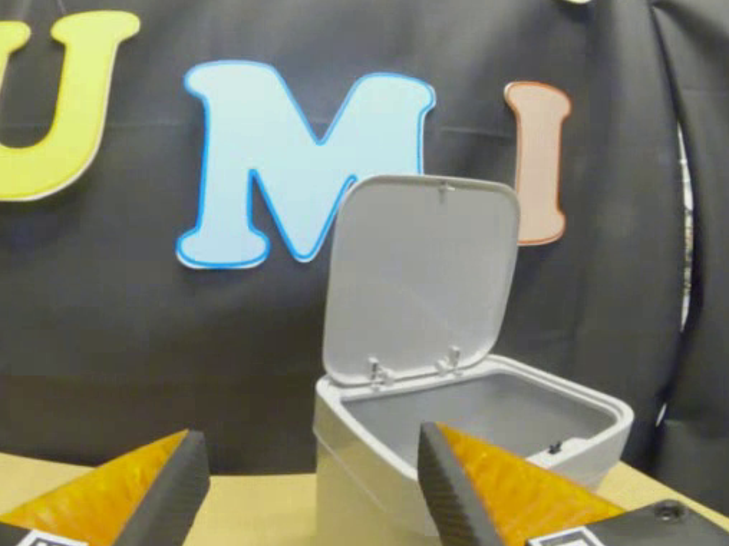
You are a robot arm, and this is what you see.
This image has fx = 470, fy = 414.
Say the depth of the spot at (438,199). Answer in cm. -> 43.0 cm.
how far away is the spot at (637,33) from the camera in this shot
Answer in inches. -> 33.4 in.
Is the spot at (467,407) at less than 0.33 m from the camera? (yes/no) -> No.
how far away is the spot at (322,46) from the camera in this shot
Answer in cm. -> 67.1 cm.
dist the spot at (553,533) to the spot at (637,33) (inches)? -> 48.9 in.
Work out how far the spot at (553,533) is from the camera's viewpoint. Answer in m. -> 0.083 m.
